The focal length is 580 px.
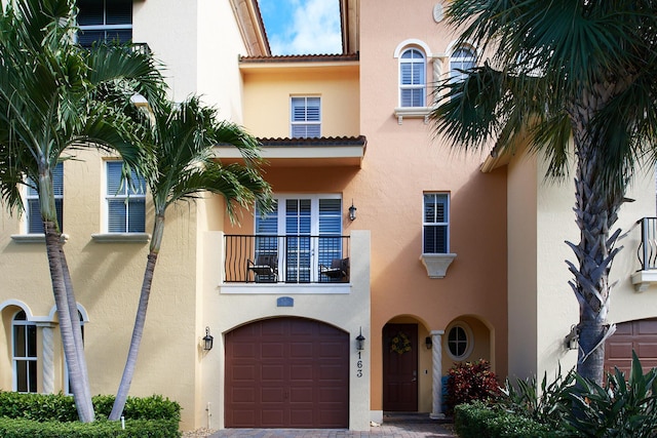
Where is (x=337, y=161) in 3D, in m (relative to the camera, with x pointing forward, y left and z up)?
(14.18, -0.21, 1.40)

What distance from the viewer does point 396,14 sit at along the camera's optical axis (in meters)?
15.1

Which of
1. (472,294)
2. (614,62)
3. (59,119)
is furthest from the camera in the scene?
(472,294)

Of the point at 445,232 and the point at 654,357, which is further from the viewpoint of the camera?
the point at 445,232

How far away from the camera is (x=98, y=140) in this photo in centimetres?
920

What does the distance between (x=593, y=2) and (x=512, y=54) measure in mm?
1011

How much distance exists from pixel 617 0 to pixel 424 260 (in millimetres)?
8649

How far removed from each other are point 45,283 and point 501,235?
35.3 feet

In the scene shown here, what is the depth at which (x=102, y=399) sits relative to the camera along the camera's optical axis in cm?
1124

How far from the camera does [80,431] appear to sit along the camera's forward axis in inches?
350

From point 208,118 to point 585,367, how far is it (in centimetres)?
708

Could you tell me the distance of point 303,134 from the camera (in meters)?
16.2

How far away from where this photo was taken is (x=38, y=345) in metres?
12.9

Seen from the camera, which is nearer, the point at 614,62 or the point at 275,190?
the point at 614,62

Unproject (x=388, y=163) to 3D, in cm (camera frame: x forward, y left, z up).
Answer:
(1488, -154, 142)

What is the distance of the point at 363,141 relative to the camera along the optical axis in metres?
13.5

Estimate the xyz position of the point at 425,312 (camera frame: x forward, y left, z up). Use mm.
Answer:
(14430, -2410, -2321)

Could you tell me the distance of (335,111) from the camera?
16203 millimetres

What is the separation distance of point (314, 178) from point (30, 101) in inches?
299

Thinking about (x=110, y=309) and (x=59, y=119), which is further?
(x=110, y=309)

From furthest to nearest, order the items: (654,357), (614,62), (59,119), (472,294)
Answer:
(472,294) → (654,357) → (59,119) → (614,62)

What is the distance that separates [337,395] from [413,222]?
466 cm

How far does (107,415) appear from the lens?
432 inches
